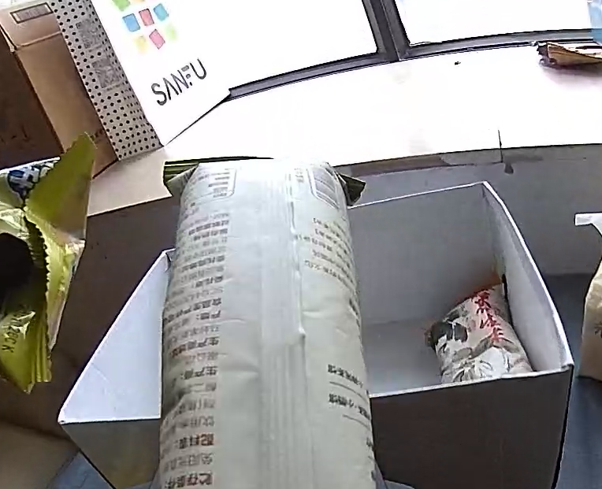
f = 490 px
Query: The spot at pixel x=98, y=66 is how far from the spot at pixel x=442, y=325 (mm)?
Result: 735 millimeters
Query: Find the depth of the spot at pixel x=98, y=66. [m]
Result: 0.776 meters
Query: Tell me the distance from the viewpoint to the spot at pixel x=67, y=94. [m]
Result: 0.772 meters
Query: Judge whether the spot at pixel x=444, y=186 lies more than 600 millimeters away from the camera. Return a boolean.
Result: false
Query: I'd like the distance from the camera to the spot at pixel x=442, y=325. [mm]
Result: 361 millimeters
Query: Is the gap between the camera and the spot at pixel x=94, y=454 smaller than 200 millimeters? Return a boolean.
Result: false
